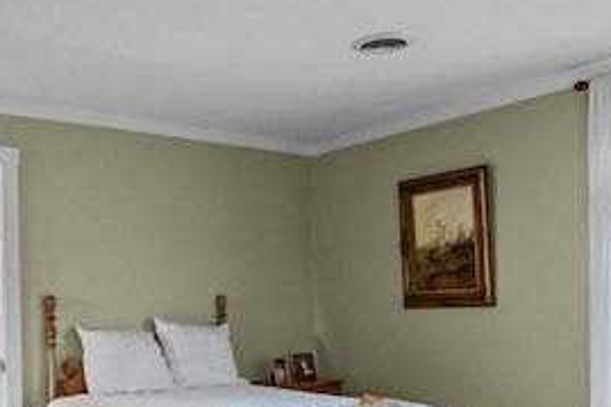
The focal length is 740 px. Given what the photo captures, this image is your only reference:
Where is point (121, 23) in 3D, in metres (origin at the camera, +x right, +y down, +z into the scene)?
(-0.86, -0.84, 3.46)

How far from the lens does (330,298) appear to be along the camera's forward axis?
6016 millimetres

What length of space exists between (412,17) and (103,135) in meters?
2.26

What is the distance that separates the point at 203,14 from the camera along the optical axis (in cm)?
346

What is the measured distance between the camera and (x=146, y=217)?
16.8 ft

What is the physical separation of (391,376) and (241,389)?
4.29 feet

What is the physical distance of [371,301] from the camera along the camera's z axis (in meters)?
5.71

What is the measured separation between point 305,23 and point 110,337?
2.25 metres

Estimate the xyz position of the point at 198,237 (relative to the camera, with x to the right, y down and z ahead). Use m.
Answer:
(-0.79, 0.25, 5.44)

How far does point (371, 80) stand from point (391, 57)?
0.42 m

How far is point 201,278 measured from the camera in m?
5.40

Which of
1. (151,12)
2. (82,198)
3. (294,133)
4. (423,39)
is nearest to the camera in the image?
(151,12)

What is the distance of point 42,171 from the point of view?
15.1 ft

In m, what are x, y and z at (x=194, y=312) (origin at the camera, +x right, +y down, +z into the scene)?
(-0.81, 0.79, 5.31)

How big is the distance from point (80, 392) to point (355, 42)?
2562 millimetres

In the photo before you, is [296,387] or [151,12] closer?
[151,12]

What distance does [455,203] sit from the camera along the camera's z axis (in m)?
5.23

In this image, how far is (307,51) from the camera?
13.4 feet

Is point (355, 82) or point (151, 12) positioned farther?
point (355, 82)

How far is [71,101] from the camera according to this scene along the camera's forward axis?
15.2 ft

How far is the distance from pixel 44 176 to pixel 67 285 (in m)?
0.73

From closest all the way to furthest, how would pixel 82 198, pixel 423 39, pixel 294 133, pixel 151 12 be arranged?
1. pixel 151 12
2. pixel 423 39
3. pixel 82 198
4. pixel 294 133
